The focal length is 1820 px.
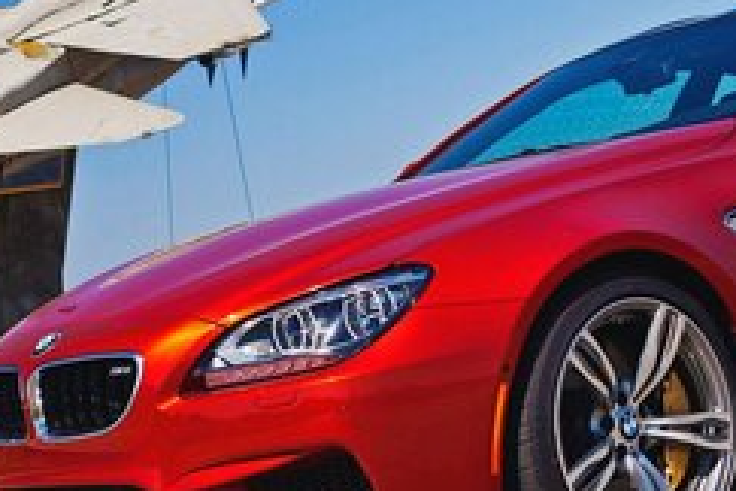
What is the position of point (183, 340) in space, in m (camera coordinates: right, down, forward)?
(-0.40, 0.21, 4.02)

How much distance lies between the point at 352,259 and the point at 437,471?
51cm

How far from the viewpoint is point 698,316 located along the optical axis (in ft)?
14.2

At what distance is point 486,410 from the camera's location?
13.0ft

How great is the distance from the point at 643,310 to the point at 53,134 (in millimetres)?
29745

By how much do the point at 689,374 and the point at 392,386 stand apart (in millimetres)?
873

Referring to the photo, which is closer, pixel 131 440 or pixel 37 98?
pixel 131 440

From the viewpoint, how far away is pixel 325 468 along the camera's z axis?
154 inches

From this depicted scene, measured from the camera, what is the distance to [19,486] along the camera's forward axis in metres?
4.38

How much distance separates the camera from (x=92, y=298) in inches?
184

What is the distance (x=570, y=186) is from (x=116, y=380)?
3.76 feet

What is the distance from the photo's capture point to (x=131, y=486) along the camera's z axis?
403 centimetres

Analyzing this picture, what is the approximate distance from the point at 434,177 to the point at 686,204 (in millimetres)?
857

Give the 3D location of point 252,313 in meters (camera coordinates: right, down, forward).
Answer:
(-0.25, 0.15, 4.00)

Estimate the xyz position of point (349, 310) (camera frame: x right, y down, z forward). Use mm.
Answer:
(-38, 141, 3971)

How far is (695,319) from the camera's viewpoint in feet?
14.2

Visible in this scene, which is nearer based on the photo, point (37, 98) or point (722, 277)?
point (722, 277)

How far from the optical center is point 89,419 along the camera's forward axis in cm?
418

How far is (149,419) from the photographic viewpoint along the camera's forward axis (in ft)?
13.1

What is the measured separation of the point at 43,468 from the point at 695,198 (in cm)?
167
